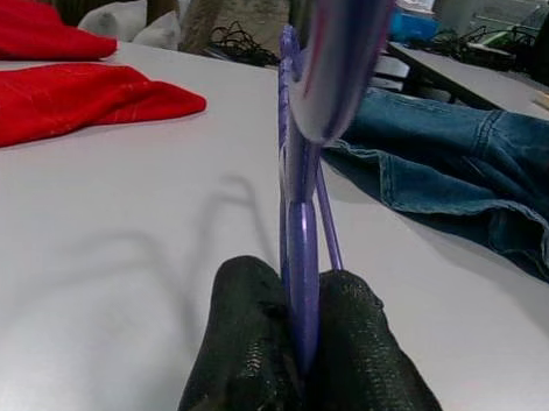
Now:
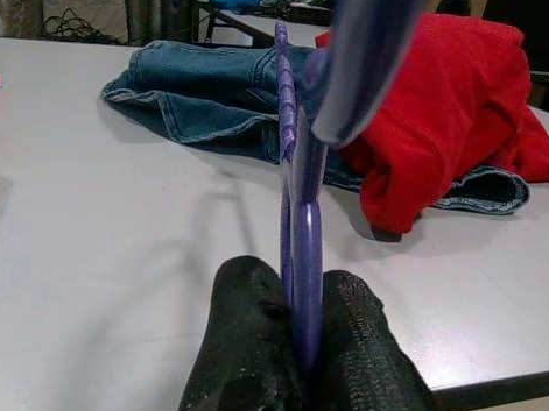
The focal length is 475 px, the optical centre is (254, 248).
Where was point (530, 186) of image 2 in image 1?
out of view
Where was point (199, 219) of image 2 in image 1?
[438, 320]
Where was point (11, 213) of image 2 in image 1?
hidden
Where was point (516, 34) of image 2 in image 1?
out of view
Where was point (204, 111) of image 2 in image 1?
[421, 177]
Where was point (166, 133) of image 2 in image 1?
[377, 194]
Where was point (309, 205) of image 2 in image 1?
on the gripper
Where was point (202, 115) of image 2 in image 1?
[417, 182]
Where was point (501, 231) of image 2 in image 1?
out of view
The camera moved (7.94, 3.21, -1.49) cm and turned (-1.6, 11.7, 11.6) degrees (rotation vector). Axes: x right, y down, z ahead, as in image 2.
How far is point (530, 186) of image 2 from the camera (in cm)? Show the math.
In image 1: out of view, so can't triangulate
Depth: about 38.9 cm
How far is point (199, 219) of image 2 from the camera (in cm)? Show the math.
In image 1: (438, 320)
Lens distortion: small
Without the rotation = (438, 320) rotated by (1.6, -11.7, -11.6) degrees = (342, 276)
Parallax in x = 342 - 199 = 143 px
Pixels from centre = 342 - 254 = 88 px
Depth = (focal length * move right - pixels from centre * move ahead) / parallax = (475 * 7.94 - 88 * (-1.49)) / 143 = (3771.5 - (-131.12)) / 143 = 3902.62 / 143 = 27.3 cm
